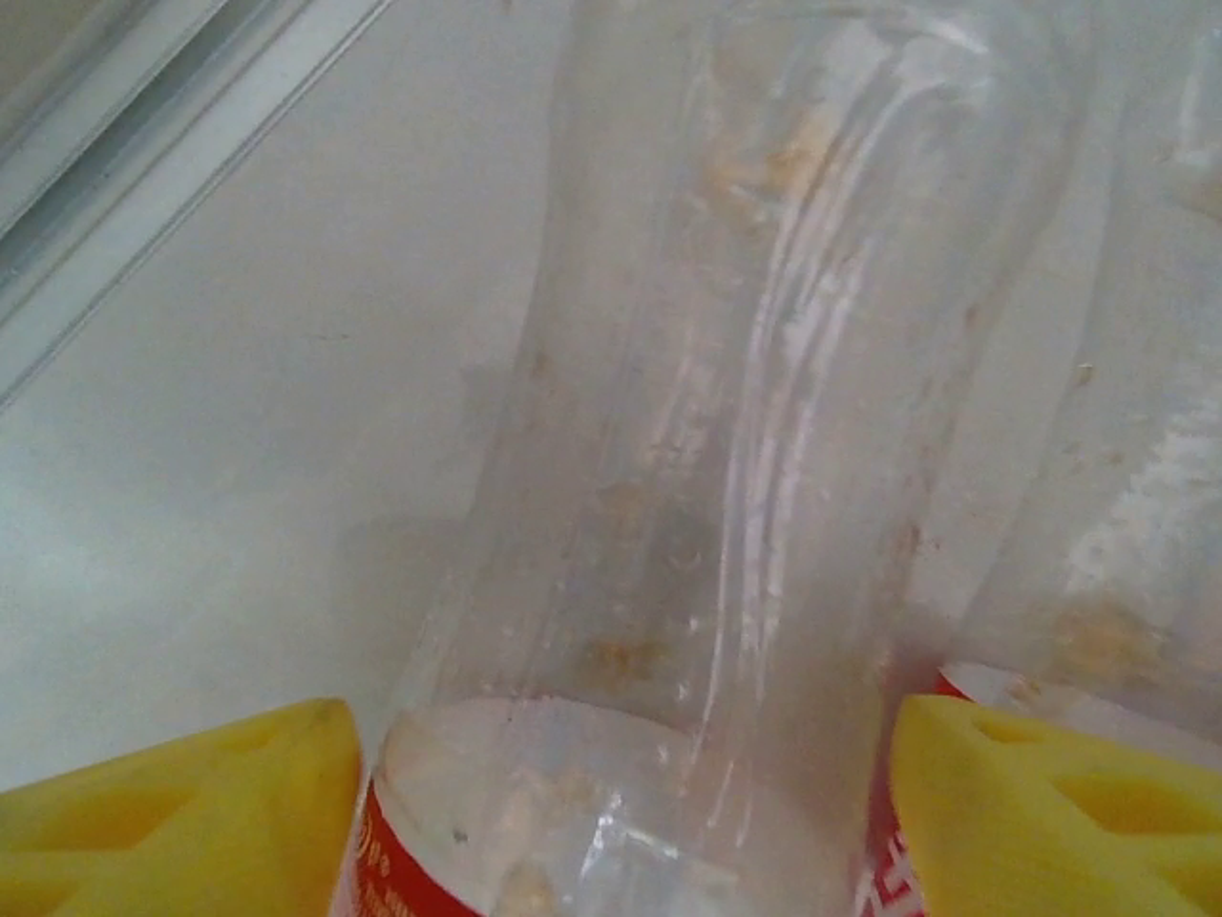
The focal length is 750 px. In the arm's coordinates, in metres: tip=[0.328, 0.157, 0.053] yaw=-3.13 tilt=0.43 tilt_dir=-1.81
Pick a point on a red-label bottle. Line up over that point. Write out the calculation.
Red-label bottle: pixel (764, 423)
Going straight down, the gripper lands at: (609, 683)
Error right in the image ~ 0.025 m
Error up in the image ~ 0.040 m
Image right, in the arm's axes = (cos(yaw), sin(yaw)) = (cos(-3.13), sin(-3.13)) = (-1.000, -0.012)
Image up, in the arm's axes = (-sin(yaw), cos(yaw)) = (0.012, -1.000)
Move = error right * image right + error up * image up = 0.025 * (-1.000, -0.012) + 0.040 * (0.012, -1.000) = (-0.025, -0.040) m
Goal = tip + move = (0.328, 0.157) + (-0.025, -0.040) = (0.303, 0.117) m
Distance to move = sqrt((-0.025)**2 + (-0.040)**2) = 0.047 m
Already lined up (within 0.02 m)? 0.047 >= 0.02, so no
